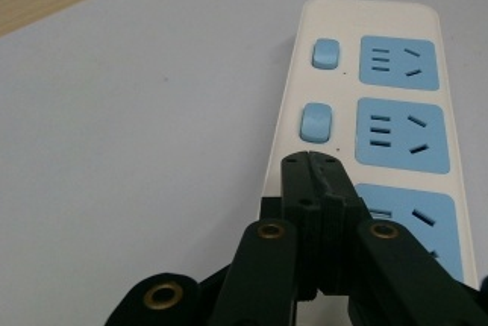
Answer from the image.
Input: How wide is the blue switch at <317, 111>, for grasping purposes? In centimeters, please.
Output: About 1.1 centimeters.
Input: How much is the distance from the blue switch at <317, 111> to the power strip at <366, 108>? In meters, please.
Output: About 0.021 meters.
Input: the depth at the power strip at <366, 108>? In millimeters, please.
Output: About 136 millimeters.
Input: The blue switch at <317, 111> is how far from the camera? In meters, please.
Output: About 0.132 meters.
